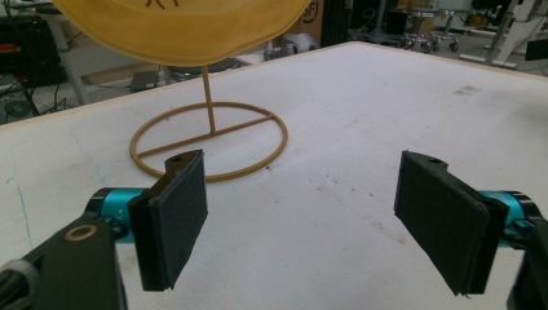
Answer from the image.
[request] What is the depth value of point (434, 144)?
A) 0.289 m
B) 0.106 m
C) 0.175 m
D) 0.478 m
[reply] A) 0.289 m
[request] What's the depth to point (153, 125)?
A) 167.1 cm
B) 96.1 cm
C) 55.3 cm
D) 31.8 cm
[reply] D) 31.8 cm
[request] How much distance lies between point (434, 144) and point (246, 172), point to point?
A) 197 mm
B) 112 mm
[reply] A) 197 mm
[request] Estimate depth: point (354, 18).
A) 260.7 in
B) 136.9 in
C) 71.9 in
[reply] B) 136.9 in
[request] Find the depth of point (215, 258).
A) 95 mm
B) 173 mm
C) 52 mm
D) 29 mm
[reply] B) 173 mm
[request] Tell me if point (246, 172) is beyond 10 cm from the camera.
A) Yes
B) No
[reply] A) Yes
